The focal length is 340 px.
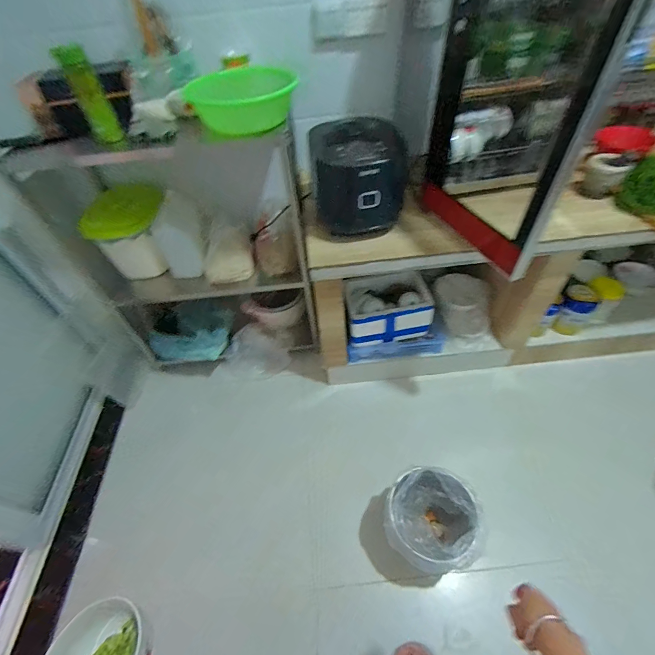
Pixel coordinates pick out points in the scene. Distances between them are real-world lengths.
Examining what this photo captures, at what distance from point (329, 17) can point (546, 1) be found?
1.974 ft

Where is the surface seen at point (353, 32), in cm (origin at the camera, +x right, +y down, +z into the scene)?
(8.3, -92.7, 108.0)

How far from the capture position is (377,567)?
1.21m

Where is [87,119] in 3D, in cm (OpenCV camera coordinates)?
(-67.8, -58.8, 97.1)

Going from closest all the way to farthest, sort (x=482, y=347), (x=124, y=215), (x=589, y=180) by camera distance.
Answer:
1. (x=589, y=180)
2. (x=124, y=215)
3. (x=482, y=347)

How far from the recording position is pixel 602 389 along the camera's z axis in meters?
1.66

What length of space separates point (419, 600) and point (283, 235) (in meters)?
1.33

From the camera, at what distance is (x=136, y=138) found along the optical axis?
0.92 meters

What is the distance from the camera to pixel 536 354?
1.64 metres

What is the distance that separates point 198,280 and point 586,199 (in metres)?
1.48

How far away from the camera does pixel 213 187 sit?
129.0 centimetres

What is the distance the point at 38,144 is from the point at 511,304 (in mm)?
1731

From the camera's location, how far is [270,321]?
1.71m

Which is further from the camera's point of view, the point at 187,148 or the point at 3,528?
the point at 3,528

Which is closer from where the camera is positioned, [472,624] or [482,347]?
[472,624]

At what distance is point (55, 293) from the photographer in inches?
45.27

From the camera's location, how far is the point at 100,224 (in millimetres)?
1301

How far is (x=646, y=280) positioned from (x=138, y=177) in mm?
2292

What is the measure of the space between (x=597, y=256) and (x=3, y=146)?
98.84 inches

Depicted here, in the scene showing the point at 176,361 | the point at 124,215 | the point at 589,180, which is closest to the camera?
the point at 589,180

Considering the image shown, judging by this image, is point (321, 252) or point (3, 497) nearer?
point (321, 252)

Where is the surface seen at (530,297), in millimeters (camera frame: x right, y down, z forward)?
(757, -111, 1279)

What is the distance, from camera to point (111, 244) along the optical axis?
1.38 metres
